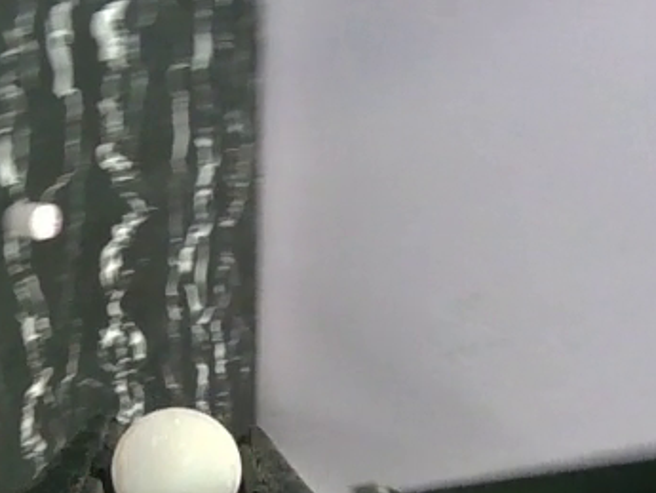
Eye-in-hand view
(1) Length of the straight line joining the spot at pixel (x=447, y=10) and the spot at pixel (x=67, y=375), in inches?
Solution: 17.4in.
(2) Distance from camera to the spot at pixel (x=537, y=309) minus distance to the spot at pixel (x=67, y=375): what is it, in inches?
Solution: 9.4in.
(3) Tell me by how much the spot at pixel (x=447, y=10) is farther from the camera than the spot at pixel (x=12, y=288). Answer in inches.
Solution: 10.9in.
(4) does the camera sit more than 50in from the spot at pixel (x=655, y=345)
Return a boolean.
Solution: False
